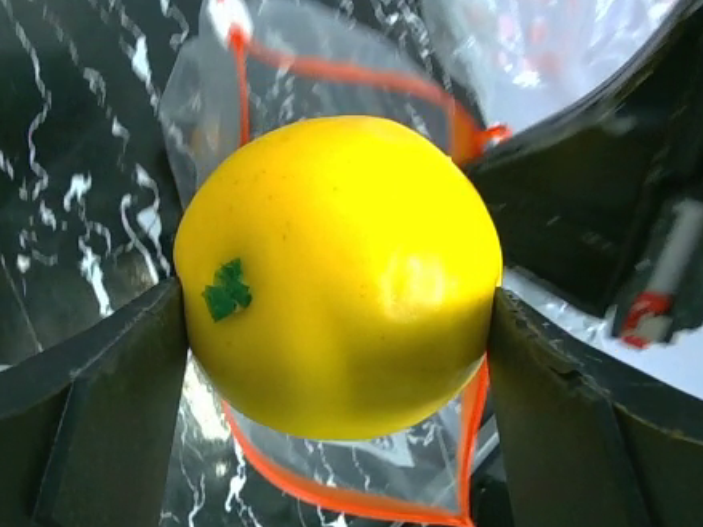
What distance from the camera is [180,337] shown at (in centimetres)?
13.6

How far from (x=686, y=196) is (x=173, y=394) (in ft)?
0.458

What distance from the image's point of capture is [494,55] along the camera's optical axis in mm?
666

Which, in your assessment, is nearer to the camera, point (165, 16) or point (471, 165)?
point (471, 165)

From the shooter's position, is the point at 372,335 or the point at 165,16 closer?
the point at 372,335

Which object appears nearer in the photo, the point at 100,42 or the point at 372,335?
the point at 372,335

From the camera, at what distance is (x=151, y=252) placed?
389 millimetres

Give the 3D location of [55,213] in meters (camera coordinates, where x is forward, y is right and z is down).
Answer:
(0.352, -0.169, -0.028)

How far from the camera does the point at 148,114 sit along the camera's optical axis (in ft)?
1.318

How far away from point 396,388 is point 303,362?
0.066ft

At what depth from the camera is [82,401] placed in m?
0.088

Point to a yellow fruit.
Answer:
(338, 298)

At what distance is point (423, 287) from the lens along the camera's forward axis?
12.6 centimetres

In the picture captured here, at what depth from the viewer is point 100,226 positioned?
1.209 feet

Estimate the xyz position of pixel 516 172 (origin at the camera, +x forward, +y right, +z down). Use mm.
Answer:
(203, 54, -30)

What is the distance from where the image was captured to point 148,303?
0.127 meters

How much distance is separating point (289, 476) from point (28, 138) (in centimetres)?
24.7

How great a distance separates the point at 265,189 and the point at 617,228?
118 mm
